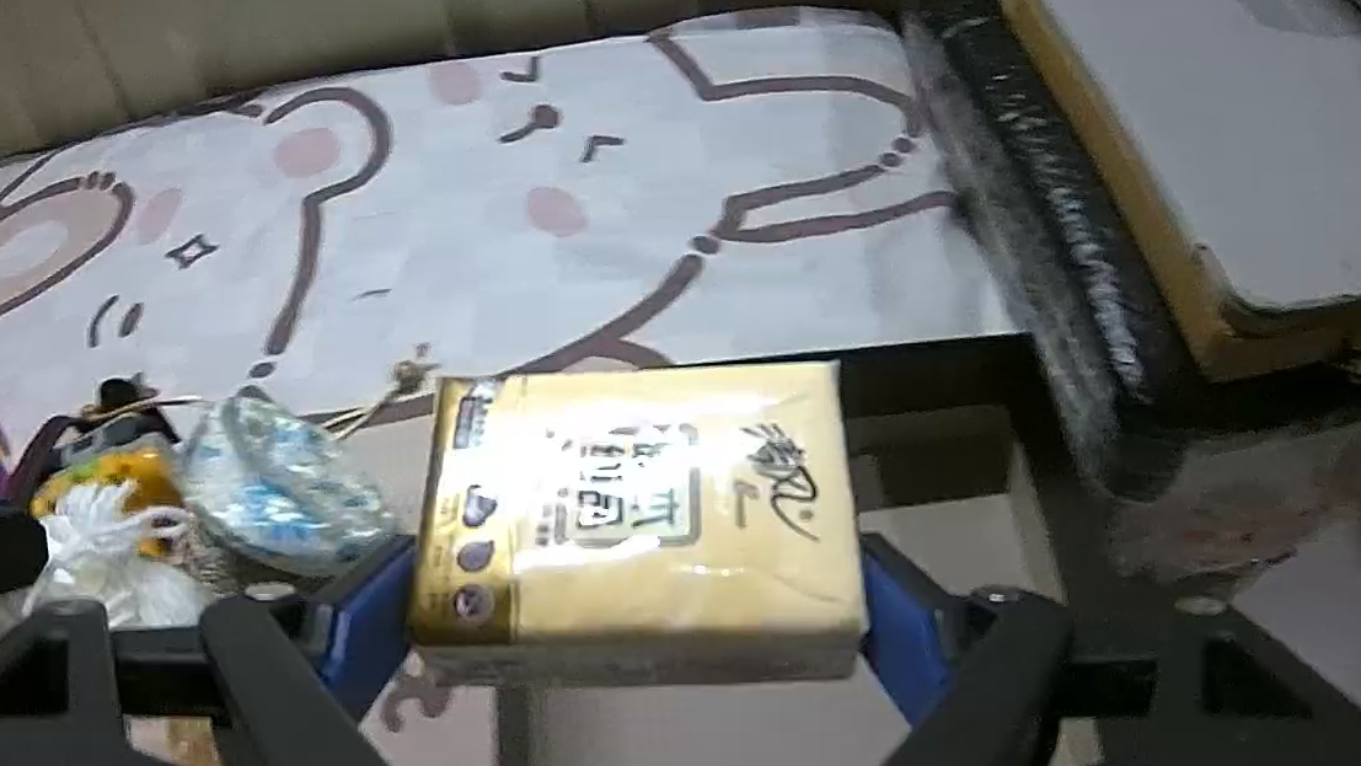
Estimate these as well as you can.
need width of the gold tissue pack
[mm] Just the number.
65
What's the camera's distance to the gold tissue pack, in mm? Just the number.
133
